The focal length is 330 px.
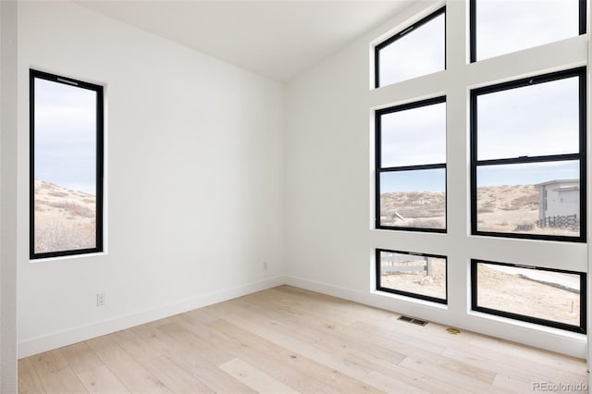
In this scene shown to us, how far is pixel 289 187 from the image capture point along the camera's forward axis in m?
4.88

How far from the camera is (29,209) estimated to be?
2.67 metres

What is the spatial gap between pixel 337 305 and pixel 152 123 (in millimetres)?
2898

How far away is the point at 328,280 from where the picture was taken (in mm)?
4332

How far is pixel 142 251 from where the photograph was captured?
3361 millimetres

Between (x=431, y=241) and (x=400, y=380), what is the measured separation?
5.17 ft

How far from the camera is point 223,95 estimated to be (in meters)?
4.11

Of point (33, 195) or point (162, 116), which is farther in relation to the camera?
point (162, 116)

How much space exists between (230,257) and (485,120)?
127 inches

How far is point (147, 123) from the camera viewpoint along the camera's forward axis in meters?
3.39

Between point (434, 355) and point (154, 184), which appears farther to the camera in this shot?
point (154, 184)

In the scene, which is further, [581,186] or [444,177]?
[444,177]

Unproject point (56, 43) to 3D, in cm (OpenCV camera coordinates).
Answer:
(-205, -132, 282)

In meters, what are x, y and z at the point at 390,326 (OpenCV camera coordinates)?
(0.94, 1.29, 3.25)

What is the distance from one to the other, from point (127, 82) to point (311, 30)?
207 cm

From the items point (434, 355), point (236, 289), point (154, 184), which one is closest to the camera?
point (434, 355)

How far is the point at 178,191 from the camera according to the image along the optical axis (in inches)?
144

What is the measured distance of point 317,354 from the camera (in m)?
2.69

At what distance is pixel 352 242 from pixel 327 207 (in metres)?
0.58

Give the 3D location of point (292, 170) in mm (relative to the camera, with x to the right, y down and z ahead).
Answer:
(-47, -386, 4809)

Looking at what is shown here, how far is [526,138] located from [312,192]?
2484mm

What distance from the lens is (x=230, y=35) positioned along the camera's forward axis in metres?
3.65

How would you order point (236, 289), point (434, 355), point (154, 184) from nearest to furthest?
1. point (434, 355)
2. point (154, 184)
3. point (236, 289)
